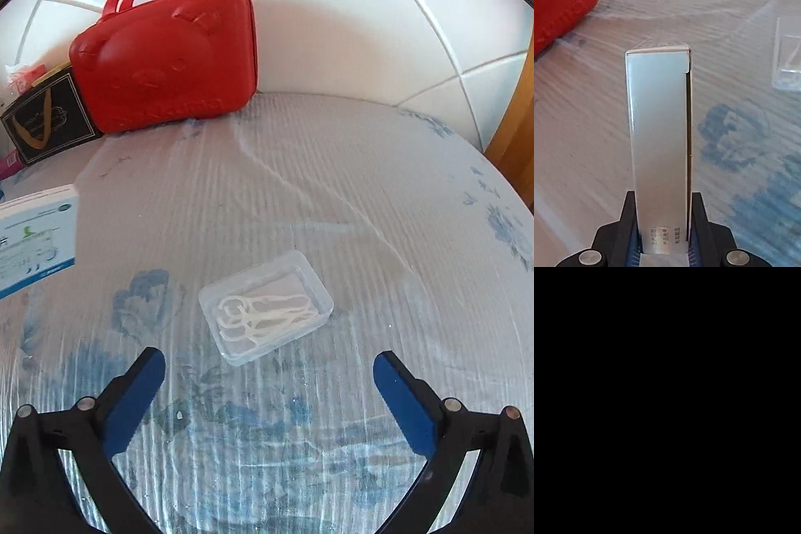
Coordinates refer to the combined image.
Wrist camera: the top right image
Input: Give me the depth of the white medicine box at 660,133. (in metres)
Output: 0.082
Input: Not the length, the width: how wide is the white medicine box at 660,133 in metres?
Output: 0.017
